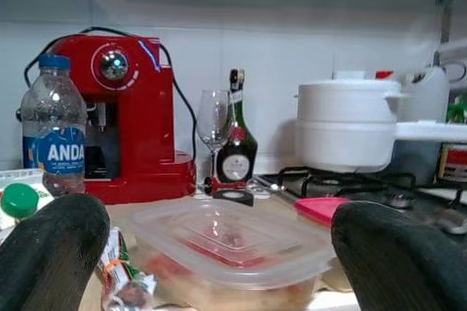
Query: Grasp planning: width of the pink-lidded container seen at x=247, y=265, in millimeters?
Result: Approximately 183 mm
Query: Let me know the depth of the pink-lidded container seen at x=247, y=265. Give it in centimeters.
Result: Approximately 27.4 cm
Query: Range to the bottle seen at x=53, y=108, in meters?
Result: Approximately 0.357 m
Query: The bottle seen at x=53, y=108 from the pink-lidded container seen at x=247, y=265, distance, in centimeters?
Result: Approximately 23.3 cm
